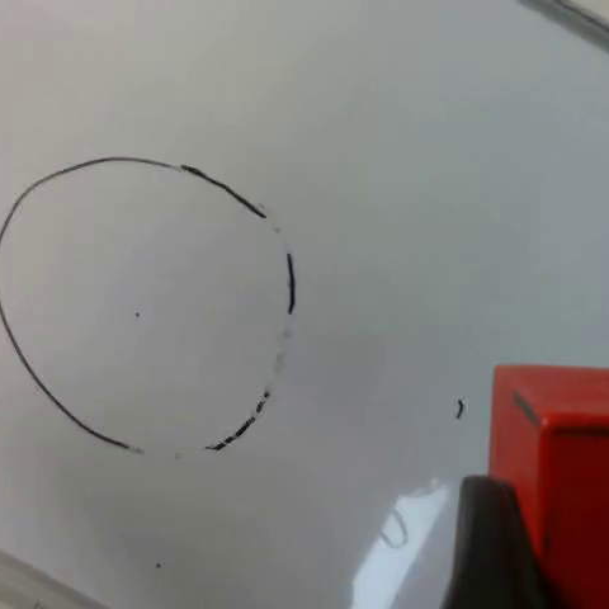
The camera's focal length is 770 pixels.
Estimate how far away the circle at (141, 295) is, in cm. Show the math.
True span ~ 13.3 cm
Opposite edges: (117, 445), (163, 163)
Span in the image = sqrt((163 - 117)**2 + (445 - 163)**2) = 286 px
Depth = focal length * true span / span in the image = 770 * 13.3 / 286 = 35.8 cm
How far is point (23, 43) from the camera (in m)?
0.37
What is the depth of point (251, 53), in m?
0.39
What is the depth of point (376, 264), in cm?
37.4
